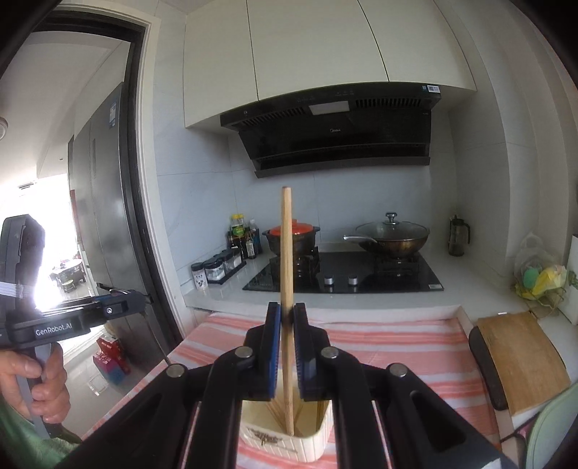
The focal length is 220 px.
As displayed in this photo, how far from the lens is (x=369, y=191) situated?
3.439 ft

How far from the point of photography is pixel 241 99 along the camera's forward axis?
0.730 meters

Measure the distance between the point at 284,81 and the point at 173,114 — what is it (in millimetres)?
503

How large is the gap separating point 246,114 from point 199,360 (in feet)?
2.906

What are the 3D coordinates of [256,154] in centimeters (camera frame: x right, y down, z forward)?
(-14.2, -46.8, 102.0)

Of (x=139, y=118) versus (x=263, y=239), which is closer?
(x=139, y=118)

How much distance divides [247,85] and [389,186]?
81.7 cm

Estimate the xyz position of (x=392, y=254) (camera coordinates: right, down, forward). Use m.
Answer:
(0.389, 0.020, 0.739)

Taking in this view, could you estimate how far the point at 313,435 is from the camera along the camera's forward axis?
0.715ft

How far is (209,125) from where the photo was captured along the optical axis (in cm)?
89.7

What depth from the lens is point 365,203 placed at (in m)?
1.075

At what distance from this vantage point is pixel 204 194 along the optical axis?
1.015m

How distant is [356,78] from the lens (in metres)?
0.581

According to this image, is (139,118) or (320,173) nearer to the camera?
(139,118)

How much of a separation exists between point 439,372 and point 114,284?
150.0 centimetres

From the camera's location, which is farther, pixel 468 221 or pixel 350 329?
pixel 468 221

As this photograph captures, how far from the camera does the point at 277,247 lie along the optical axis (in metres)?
0.926
